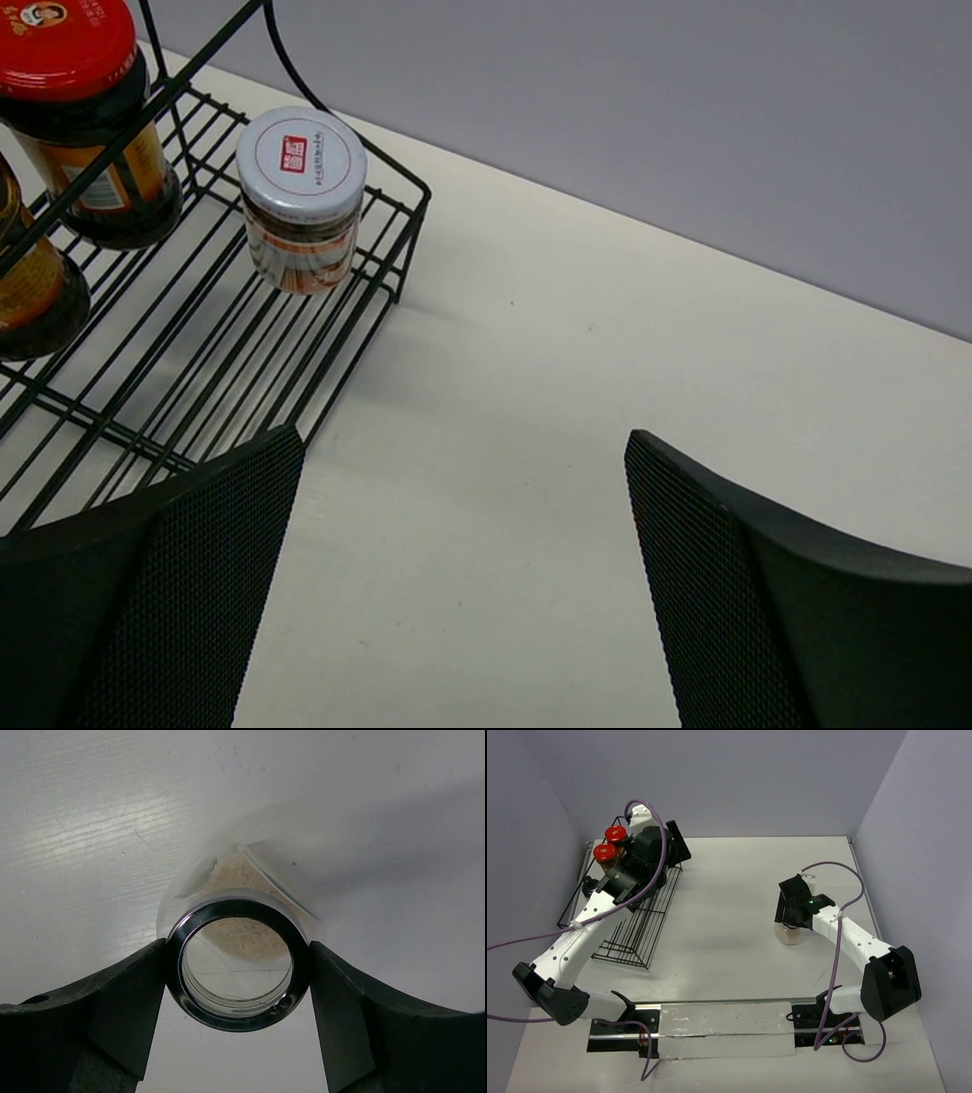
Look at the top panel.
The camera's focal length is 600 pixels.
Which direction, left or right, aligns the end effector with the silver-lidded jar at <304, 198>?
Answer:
Left.
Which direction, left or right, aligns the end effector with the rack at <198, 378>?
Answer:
Left.
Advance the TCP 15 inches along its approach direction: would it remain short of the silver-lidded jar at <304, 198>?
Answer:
Nope.
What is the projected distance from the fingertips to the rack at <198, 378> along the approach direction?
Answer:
About 20.3 centimetres.
